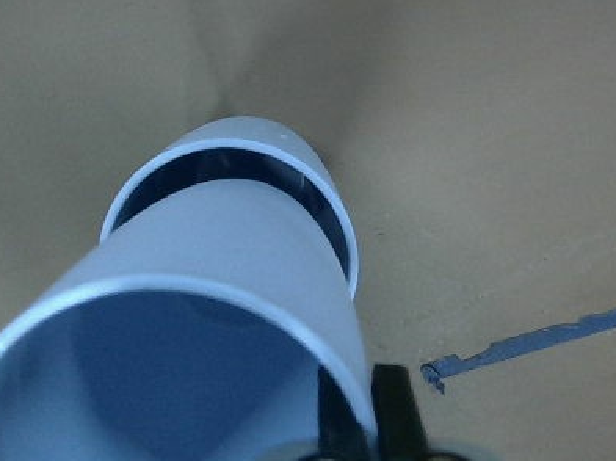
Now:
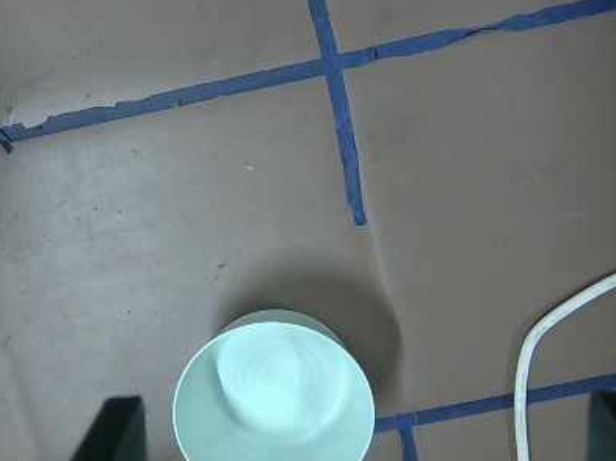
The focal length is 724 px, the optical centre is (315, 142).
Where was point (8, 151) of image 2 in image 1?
[440, 389]
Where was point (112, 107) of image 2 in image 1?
[574, 323]
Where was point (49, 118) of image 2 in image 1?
[492, 345]
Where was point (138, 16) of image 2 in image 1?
[613, 209]
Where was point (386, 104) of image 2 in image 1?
out of view
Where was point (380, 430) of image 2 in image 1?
out of view
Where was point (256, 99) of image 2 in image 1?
out of view
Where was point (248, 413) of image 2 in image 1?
out of view
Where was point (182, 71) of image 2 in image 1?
out of view
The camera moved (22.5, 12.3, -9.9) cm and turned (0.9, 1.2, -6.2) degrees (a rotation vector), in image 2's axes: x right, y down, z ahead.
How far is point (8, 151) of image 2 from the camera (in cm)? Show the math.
Match in image 1: (440, 389)
Lens distortion: small
With the camera's turn undone = (440, 389) rotated by (-0.9, -1.2, 6.2) degrees = (397, 412)
Parallax in x = 397 − 8 = 389 px
Pixels from centre = 397 − 315 = 82 px
Depth = (focal length × move right − pixels from centre × move ahead) / parallax = (724 × 22.5 − 82 × (-9.9)) / 389 = (16290 − (-811.8)) / 389 = 17101.8 / 389 = 44.0 cm
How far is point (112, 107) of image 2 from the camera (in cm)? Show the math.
Match in image 1: (574, 323)
Lens distortion: small
With the camera's turn undone = (574, 323) rotated by (-0.9, -1.2, 6.2) degrees = (537, 360)
Parallax in x = 537 − 112 = 425 px
Pixels from centre = 537 − 315 = 222 px
Depth = (focal length × move right − pixels from centre × move ahead) / parallax = (724 × 22.5 − 222 × (-9.9)) / 425 = (16290 − (-2197.8)) / 425 = 18487.8 / 425 = 43.5 cm
